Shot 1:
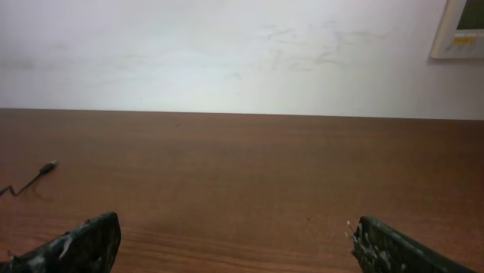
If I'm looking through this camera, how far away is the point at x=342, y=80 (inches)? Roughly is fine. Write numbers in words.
twenty-two inches
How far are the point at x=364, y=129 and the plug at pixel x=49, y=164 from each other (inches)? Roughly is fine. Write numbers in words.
twenty-five inches
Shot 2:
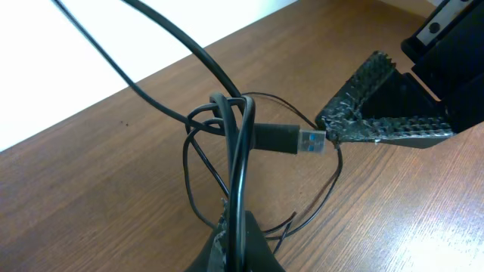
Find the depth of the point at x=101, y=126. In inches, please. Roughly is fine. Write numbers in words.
sixteen inches
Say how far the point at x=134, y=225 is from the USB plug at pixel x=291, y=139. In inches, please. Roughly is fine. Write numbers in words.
ten inches
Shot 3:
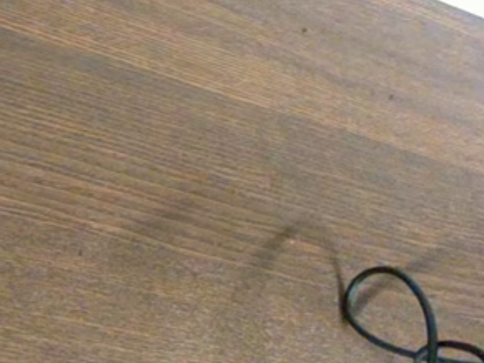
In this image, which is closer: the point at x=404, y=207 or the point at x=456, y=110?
the point at x=404, y=207
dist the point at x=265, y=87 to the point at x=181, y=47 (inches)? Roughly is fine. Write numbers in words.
two inches
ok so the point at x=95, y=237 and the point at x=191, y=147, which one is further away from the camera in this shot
the point at x=191, y=147
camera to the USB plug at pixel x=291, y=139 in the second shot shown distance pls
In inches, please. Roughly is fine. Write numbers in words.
five inches
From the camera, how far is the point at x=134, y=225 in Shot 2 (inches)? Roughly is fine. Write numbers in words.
twelve inches
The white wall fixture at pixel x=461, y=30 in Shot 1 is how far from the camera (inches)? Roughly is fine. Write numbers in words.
nineteen inches
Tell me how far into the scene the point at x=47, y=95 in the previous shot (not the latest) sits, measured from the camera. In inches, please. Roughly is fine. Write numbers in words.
fourteen inches
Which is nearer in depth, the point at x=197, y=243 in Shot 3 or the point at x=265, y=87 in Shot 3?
the point at x=197, y=243 in Shot 3
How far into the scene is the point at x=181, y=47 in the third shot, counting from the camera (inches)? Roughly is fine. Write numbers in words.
thirteen inches
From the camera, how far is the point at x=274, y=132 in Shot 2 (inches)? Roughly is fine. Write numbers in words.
five inches
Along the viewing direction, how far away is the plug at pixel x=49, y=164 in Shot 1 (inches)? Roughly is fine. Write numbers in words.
eighteen inches
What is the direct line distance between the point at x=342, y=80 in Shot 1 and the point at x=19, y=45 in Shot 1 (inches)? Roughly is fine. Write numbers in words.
thirty-two inches
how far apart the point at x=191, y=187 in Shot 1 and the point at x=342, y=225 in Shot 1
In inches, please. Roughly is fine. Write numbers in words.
nine inches
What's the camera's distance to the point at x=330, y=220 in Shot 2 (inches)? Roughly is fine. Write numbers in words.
twelve inches
